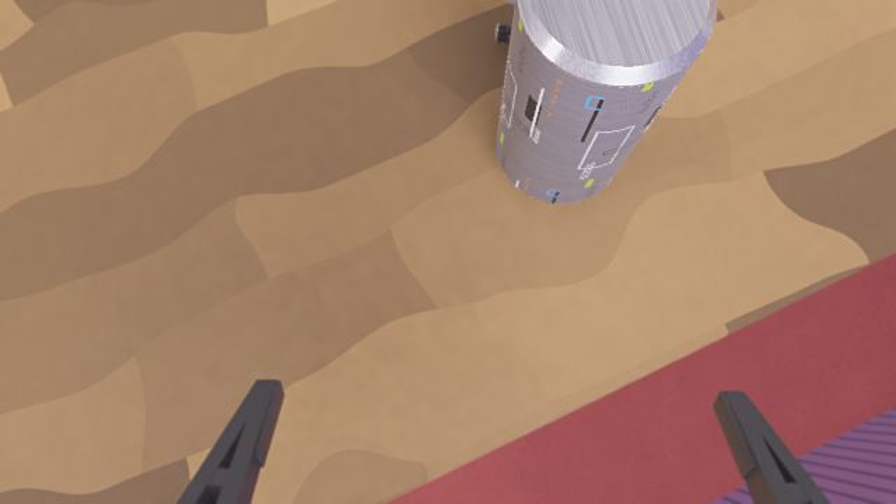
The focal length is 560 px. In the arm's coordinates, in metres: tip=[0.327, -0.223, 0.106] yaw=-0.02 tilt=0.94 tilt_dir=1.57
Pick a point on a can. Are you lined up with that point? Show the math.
Can: pixel (590, 87)
Going straight down, the gripper lands at: (475, 394)
Offset right in the picture ≈ 0.032 m
Offset up in the picture ≈ 0.098 m
Picture right, in the arm's axes = (cos(yaw), sin(yaw)) = (cos(-0.02), sin(-0.02)) = (1.000, -0.020)
Picture up, in the arm's axes = (-sin(yaw), cos(yaw)) = (0.020, 1.000)
Move = offset right × picture right + offset up × picture up = 0.032 × (1.000, -0.020) + 0.098 × (0.020, 1.000) = (0.034, 0.097) m
Target = tip + move = (0.327, -0.223) + (0.034, 0.097) = (0.361, -0.126) m
Length of the move = √(0.034² + 0.097²) = 0.103 m
Lined up (within 0.02 m)? 0.103 ≥ 0.02, so no
